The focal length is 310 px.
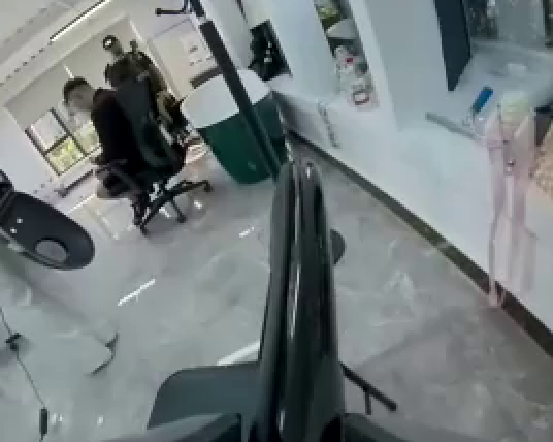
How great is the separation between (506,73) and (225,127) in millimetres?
1615

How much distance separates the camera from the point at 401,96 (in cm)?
96.9

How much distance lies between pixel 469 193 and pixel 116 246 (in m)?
2.581

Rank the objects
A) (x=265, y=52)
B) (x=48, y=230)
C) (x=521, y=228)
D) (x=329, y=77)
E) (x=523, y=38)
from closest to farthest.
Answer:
(x=521, y=228), (x=523, y=38), (x=48, y=230), (x=329, y=77), (x=265, y=52)

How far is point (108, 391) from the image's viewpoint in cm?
122.5

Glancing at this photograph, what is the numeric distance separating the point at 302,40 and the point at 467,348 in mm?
1707

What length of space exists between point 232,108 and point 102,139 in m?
0.910

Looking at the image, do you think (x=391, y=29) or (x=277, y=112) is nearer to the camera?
(x=391, y=29)

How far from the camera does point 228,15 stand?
305.9 centimetres

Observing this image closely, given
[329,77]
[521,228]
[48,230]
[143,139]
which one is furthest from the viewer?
[143,139]

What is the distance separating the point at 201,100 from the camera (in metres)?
2.641

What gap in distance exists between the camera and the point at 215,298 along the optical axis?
1.446 m

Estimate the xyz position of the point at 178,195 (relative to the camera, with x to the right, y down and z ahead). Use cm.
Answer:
(-86.3, -23.8, 271.2)

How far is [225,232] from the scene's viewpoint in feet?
6.249

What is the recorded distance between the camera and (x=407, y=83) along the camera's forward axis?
0.954 m

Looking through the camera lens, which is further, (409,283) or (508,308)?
(409,283)

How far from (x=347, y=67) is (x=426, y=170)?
2.005 ft

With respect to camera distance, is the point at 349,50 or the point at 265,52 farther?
the point at 265,52

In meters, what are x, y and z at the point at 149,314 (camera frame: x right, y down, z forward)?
(-0.691, 0.494, 1.566)

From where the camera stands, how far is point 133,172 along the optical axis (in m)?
2.140

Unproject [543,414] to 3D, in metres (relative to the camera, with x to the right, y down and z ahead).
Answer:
(0.681, 0.463, 0.543)

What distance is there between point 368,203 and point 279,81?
1631 millimetres

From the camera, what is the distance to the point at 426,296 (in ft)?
3.225
